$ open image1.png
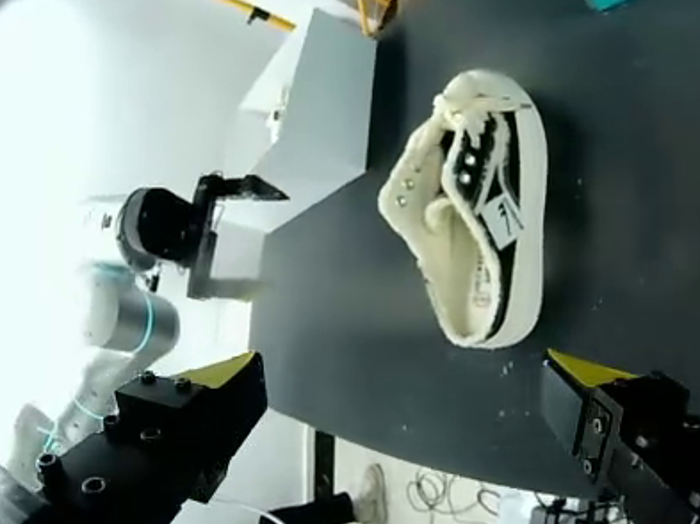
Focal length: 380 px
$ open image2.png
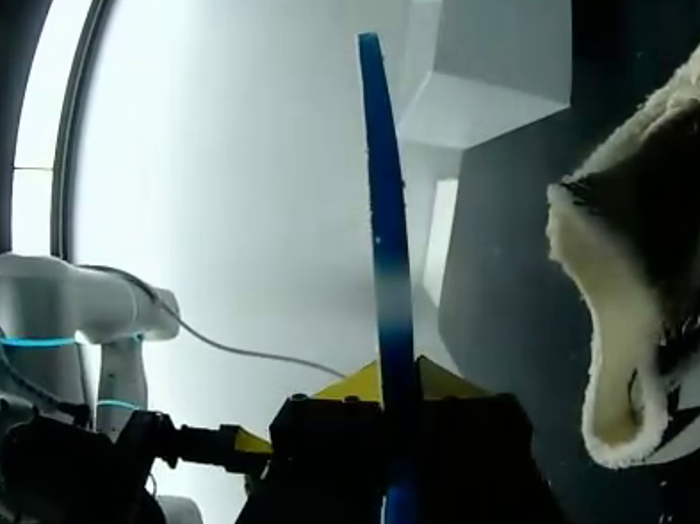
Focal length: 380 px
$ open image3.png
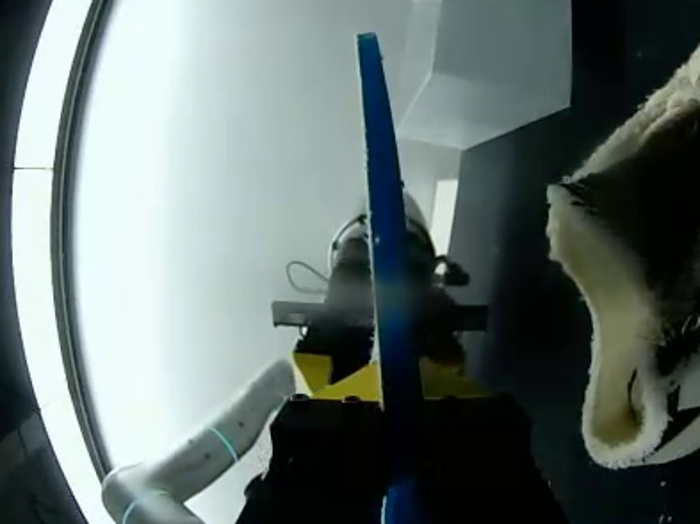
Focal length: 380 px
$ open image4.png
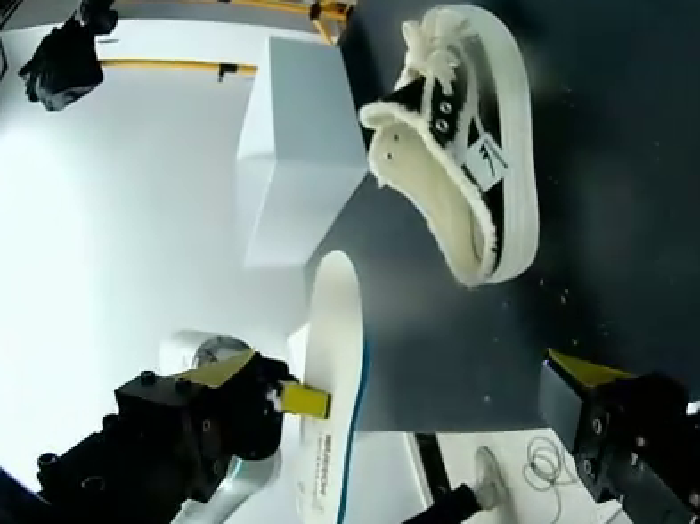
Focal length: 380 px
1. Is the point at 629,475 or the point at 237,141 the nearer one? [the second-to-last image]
point at 629,475
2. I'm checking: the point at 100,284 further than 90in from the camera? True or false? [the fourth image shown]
false
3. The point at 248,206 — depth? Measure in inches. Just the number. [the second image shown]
63.6
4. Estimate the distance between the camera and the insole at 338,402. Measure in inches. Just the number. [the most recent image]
10.6
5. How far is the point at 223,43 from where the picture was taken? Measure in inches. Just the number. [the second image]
57.1
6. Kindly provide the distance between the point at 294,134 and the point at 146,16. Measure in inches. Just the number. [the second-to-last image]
42.6
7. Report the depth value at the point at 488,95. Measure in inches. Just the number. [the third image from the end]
12.7
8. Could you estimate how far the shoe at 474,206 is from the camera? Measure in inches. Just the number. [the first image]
9.8
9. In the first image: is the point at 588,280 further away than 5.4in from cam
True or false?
true
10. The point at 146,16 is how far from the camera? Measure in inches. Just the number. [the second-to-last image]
55.7
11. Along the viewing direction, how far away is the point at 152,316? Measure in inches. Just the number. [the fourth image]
59.0
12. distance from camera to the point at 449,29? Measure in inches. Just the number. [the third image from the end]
11.0
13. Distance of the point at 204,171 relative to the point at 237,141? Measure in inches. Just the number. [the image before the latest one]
8.3
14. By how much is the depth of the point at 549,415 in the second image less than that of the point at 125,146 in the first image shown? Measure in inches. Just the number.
44.8
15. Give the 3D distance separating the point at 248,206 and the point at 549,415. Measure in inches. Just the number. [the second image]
59.9
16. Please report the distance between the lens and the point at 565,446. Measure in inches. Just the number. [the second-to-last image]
9.7
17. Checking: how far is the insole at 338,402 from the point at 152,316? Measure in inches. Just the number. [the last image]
59.6
